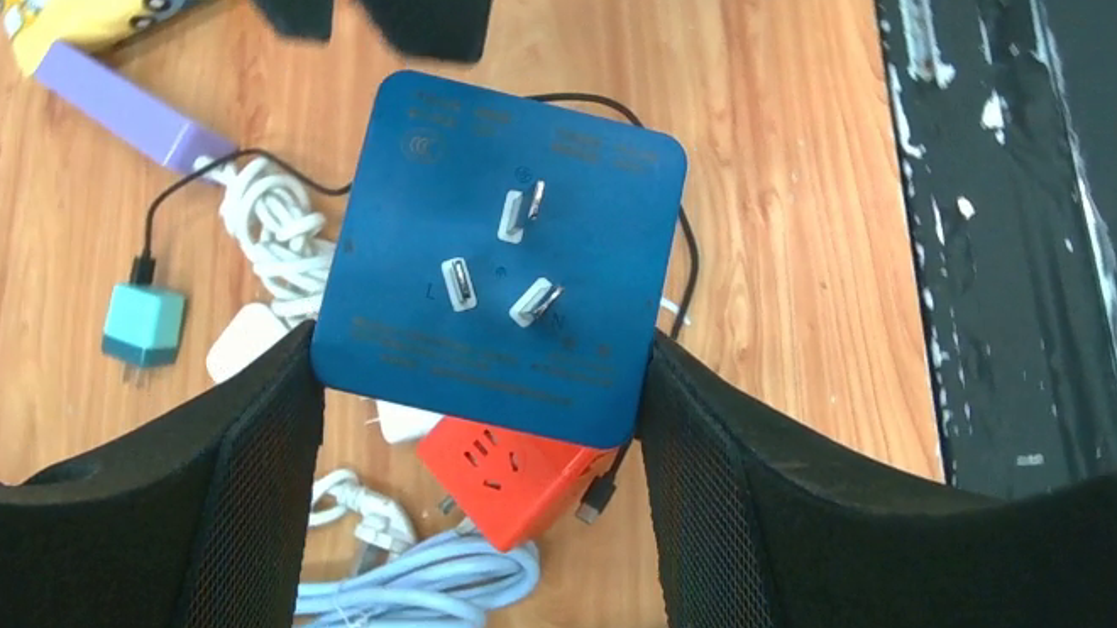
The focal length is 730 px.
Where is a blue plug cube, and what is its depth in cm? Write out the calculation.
Position in the image: (501, 256)
Endpoints: (465, 419), (538, 102)
Apparent size = sqrt((538 - 465)^2 + (419 - 102)^2) = 325 px
Real size ≈ 5.8 cm
Depth = focal length * real size / apparent size = 730 * 5.8 / 325 = 13.0 cm
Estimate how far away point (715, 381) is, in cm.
10.9
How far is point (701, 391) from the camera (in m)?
0.106
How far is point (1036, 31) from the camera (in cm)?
31.6
